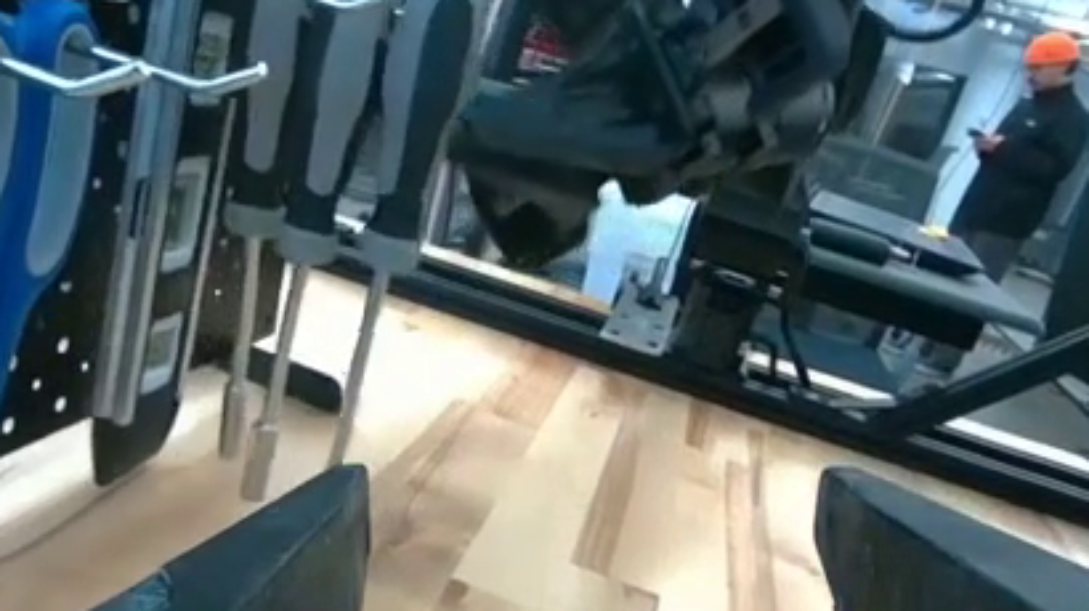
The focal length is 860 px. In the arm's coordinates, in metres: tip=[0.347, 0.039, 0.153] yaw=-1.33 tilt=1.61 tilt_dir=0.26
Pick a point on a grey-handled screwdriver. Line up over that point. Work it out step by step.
Grey-handled screwdriver: pixel (426, 65)
Going straight down, the gripper lands: below the picture
Offset right in the picture ≈ -0.056 m
Offset up in the picture ≈ 0.193 m
Picture right, in the arm's axes = (cos(yaw), sin(yaw)) = (cos(-1.33), sin(-1.33)) = (0.238, -0.971)
Picture up, in the arm's axes = (-sin(yaw), cos(yaw)) = (0.971, 0.238)
Move = offset right * picture right + offset up * picture up = -0.056 * (0.238, -0.971) + 0.193 * (0.971, 0.238) = (0.174, 0.100) m
Target = tip + move = (0.347, 0.039) + (0.174, 0.100) = (0.521, 0.139) m
Length of the move = sqrt(0.174^2 + 0.100^2) = 0.201 m
Lined up already (within 0.02 m)? 0.201 >= 0.02, so no
